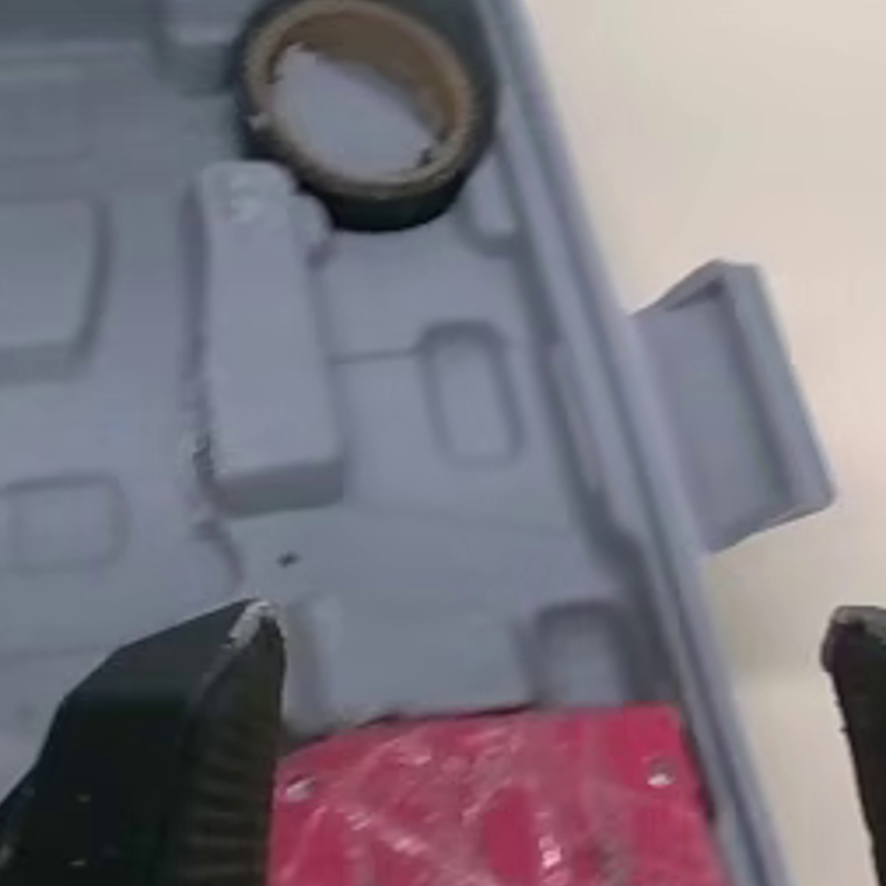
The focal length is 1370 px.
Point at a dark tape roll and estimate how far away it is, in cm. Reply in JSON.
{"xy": [351, 26], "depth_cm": 22.9}
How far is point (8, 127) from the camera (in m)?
0.21
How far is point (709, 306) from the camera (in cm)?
19.9
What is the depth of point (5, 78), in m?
0.22
